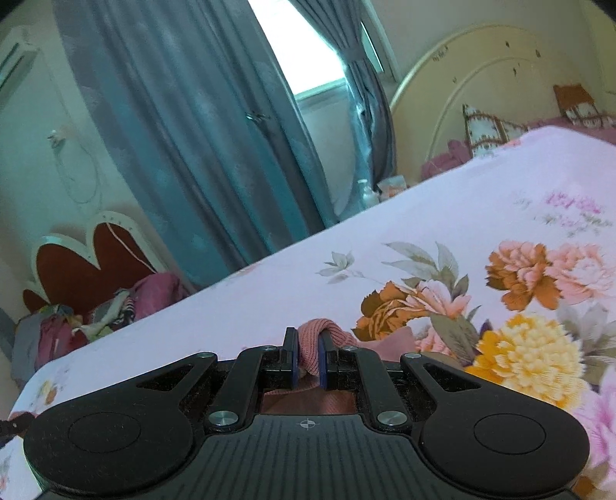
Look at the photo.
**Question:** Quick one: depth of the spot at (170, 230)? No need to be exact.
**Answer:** From the lens, the spot at (170, 230) is about 48 inches away.

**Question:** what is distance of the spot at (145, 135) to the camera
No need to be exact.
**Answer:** From where the picture was taken, the spot at (145, 135) is about 39 inches away.

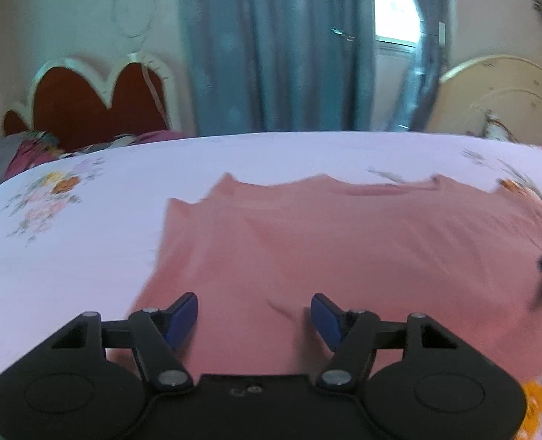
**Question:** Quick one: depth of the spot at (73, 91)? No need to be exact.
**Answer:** From the lens, the spot at (73, 91) is about 43 inches away.

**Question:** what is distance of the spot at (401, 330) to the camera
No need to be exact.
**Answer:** From where the picture was taken, the spot at (401, 330) is about 3 inches away.

